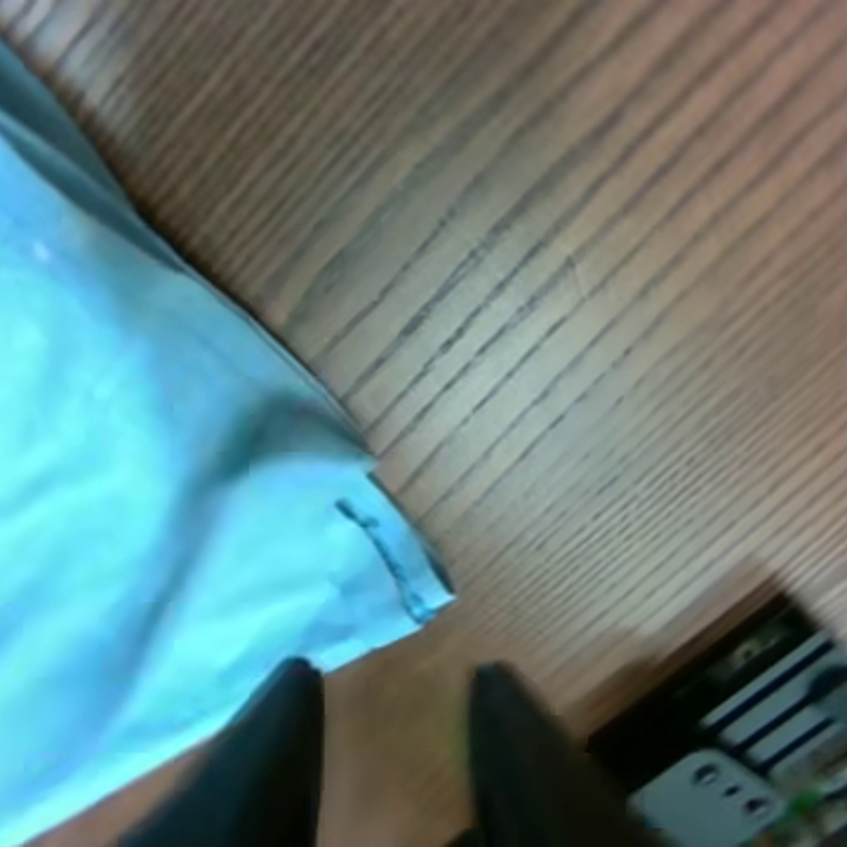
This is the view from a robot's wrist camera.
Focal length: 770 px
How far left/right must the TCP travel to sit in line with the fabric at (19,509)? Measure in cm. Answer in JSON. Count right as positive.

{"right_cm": -9.2}

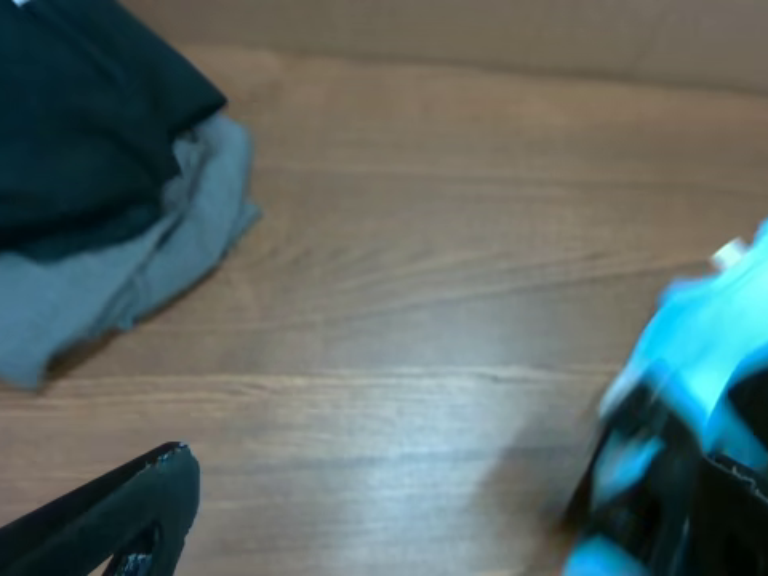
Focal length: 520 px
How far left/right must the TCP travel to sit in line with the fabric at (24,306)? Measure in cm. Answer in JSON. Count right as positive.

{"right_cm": -28.1}

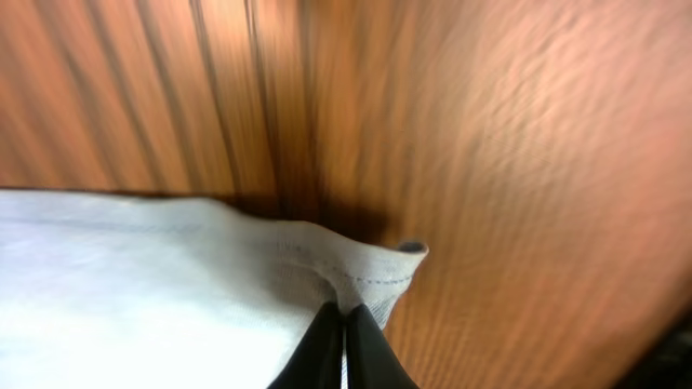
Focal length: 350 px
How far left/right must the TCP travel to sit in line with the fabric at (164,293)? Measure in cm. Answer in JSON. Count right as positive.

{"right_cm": -6.1}

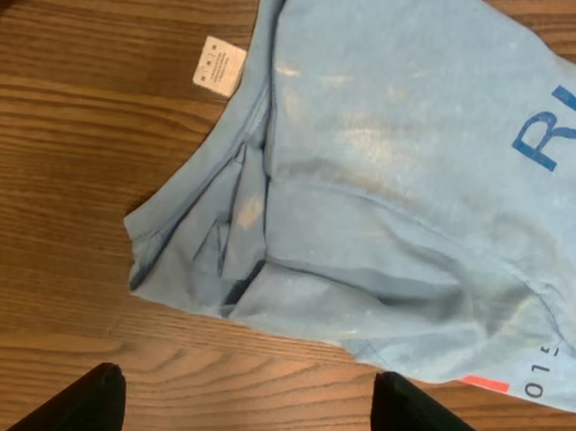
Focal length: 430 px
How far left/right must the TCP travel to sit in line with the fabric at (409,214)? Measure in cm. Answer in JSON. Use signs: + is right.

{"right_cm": 9.8}

